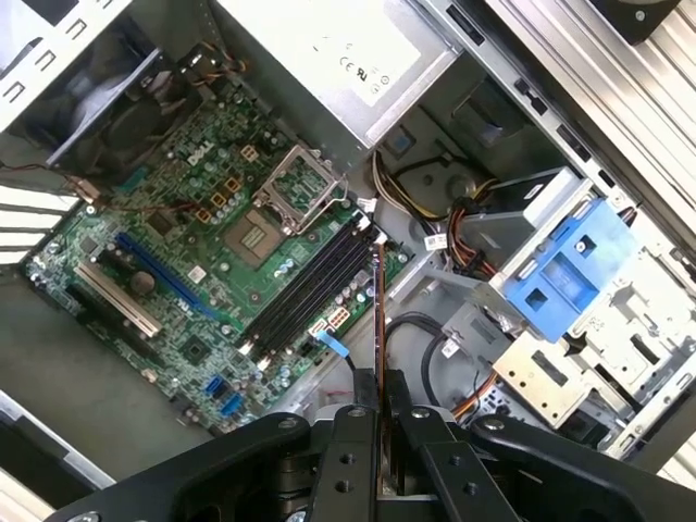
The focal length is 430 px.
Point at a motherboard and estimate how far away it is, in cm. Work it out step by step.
Pixel: (209, 271)
Edges: (128, 360), (317, 156)
Size in the image = √((317 − 128)² + (360 − 156)²) = 278 px
Physical size ≈ 24.4 cm
Depth = focal length × physical size ÷ size in the image = 430 × 24.4 ÷ 278 = 37.7 cm
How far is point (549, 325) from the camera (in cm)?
25.2
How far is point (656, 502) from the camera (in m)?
0.076
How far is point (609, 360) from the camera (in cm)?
26.8
